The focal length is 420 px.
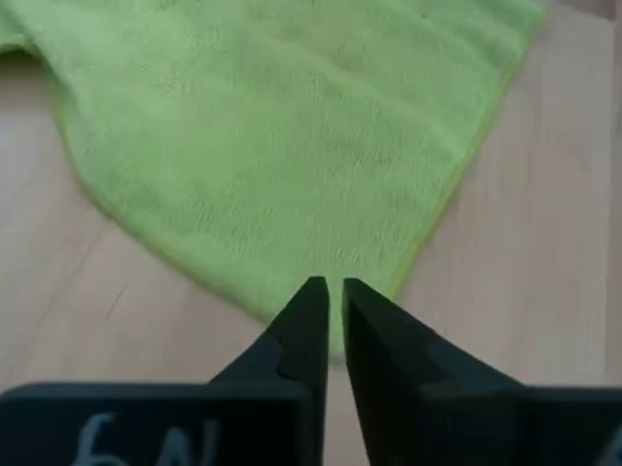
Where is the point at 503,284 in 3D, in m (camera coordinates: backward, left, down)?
(-0.216, -0.096, 0.026)

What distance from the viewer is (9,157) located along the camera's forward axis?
19.7cm

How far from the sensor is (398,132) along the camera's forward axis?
0.244 meters

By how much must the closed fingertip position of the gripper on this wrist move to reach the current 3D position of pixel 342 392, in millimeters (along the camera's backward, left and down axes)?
(-70, -9, 50)

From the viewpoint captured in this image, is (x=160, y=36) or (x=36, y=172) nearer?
(x=36, y=172)

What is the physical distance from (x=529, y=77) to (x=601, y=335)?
169 millimetres

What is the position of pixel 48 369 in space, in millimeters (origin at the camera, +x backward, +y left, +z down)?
(-162, 107, 56)

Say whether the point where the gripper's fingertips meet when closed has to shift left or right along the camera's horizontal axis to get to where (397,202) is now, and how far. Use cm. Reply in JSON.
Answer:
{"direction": "right", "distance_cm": 4.1}

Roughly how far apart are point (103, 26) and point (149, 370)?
202mm

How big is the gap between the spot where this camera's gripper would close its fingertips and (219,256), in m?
0.098

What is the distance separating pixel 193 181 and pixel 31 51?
12.3cm

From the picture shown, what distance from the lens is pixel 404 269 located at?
8.22 inches

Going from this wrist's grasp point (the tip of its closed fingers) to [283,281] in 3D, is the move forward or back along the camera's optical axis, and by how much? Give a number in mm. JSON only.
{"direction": "forward", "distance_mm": 85}

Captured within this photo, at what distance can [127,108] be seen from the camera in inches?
8.67

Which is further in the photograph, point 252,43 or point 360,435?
point 252,43

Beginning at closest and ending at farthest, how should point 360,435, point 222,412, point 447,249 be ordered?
point 222,412 → point 360,435 → point 447,249

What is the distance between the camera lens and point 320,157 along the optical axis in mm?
227

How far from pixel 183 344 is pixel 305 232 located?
78mm

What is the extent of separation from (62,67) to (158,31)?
2.34 inches

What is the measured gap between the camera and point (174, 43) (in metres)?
0.244

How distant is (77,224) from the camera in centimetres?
18.9

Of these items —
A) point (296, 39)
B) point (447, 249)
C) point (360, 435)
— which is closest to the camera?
point (360, 435)

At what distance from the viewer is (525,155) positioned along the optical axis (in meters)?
0.253

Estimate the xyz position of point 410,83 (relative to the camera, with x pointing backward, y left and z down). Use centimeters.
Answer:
(-26.2, -6.1, -9.2)

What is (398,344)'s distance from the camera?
7.0cm

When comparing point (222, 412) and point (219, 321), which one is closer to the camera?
point (222, 412)

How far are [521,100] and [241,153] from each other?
18.3 centimetres
